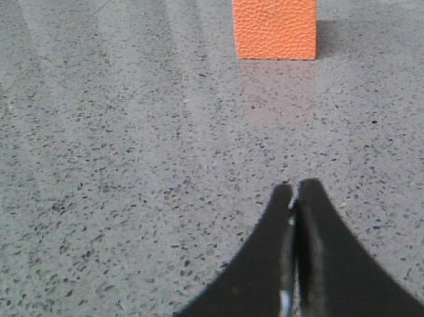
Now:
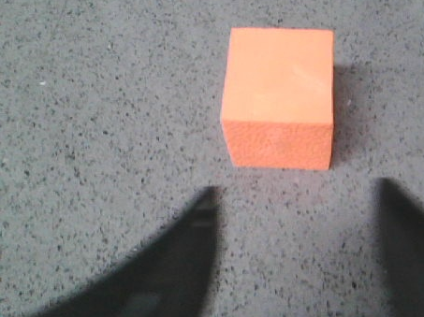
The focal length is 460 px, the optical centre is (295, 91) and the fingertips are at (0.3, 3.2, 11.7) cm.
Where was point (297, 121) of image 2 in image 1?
out of view
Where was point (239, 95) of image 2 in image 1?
out of view
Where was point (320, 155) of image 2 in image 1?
[308, 32]
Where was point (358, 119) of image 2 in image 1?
[340, 40]
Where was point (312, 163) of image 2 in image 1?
[301, 46]
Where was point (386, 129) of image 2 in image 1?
[362, 44]
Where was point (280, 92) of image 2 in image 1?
out of view
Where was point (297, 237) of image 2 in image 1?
[287, 87]
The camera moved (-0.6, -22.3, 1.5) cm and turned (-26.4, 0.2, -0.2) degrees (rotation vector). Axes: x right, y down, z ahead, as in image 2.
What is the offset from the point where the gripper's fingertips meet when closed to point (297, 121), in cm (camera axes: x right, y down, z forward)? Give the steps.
Same point in image 1: out of view, so can't triangulate
Depth by eye ≈ 23.5 cm
Right of the camera = (x − centre x) × depth ÷ focal length = (297 − 295) × 23.5 ÷ 460 = 0.1 cm
Down from the camera = (y − centre y) × depth ÷ focal length = (121 − 91) × 23.5 ÷ 460 = 1.5 cm
Offset = (right, down, depth) − fingertips = (0.1, 1.5, 23.5) − (0.3, 3.2, 11.7) = (-0.2, -1.7, 11.8) cm
Between the fingers? no
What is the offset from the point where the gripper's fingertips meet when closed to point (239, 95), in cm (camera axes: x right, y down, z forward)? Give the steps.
Same point in image 1: out of view, so can't triangulate
Depth by eye ≈ 24.3 cm
Right of the camera = (x − centre x) × depth ÷ focal length = (239 − 295) × 24.3 ÷ 460 = -3.0 cm
Down from the camera = (y − centre y) × depth ÷ focal length = (95 − 91) × 24.3 ÷ 460 = 0.2 cm
Offset = (right, down, depth) − fingertips = (-3.0, 0.2, 24.3) − (0.3, 3.2, 11.7) = (-3.3, -3.0, 12.6) cm
Between the fingers? no
